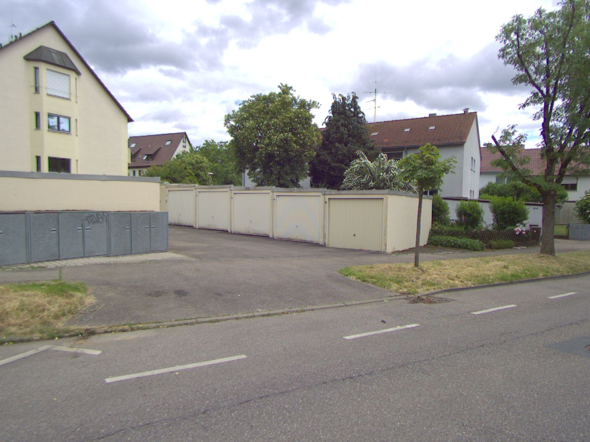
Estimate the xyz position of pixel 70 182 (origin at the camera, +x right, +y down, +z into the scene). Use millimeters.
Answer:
(-6457, -1049, 10620)

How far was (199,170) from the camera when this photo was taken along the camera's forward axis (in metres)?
46.7

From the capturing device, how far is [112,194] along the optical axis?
11677 millimetres

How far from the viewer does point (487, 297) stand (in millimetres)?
8257

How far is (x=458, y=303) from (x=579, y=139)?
10.6 metres

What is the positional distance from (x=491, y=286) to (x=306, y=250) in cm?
629

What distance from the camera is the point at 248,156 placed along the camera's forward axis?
26.6 metres

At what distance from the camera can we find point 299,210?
58.8 ft

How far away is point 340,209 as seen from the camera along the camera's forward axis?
660 inches

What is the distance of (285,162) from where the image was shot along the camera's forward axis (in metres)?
25.5

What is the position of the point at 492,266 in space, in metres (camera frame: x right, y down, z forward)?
(5.95, 1.31, 11.73)

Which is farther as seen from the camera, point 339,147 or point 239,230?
point 339,147

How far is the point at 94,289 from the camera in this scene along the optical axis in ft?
23.2

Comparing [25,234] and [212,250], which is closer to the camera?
[25,234]

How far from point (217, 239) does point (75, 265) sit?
24.8 ft

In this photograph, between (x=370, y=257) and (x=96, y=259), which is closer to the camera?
(x=96, y=259)

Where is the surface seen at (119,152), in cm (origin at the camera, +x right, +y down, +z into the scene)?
(-1372, -516, 2914)

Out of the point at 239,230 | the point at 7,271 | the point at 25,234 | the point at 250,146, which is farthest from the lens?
the point at 250,146

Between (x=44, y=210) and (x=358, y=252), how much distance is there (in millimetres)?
9956

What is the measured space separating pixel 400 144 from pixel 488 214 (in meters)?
8.97

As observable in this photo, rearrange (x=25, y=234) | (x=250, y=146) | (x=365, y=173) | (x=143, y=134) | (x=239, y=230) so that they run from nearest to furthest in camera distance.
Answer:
(x=25, y=234) → (x=239, y=230) → (x=365, y=173) → (x=250, y=146) → (x=143, y=134)

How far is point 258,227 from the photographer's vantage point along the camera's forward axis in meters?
19.5

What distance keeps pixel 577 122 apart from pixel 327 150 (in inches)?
670
